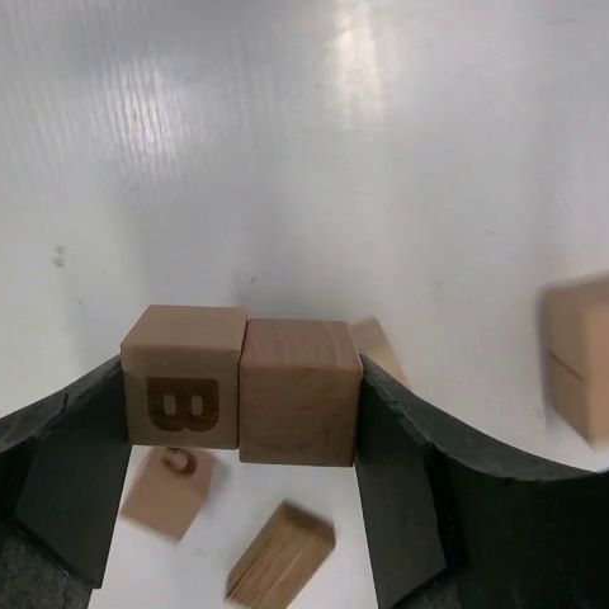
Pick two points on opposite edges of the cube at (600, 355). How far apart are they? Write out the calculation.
Real size ≈ 6.5 cm
Endpoints: (600, 275), (600, 440)
Apparent size = 440 − 275 = 165 px
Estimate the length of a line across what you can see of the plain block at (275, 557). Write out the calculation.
Real size ≈ 3.2 cm
Endpoints: (254, 542), (308, 582)
Apparent size = √((308 − 254)² + (582 − 542)²) = 67 px
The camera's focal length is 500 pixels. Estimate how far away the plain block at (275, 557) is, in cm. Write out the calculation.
Distance = focal length × real size ÷ apparent size = 500 × 3.2 ÷ 67 = 23.9 cm
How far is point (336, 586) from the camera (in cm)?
25.9
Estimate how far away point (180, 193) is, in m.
0.201
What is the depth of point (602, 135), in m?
0.187
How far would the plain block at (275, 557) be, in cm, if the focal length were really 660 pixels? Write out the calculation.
Distance = focal length × real size ÷ apparent size = 660 × 3.2 ÷ 67 = 31.5 cm
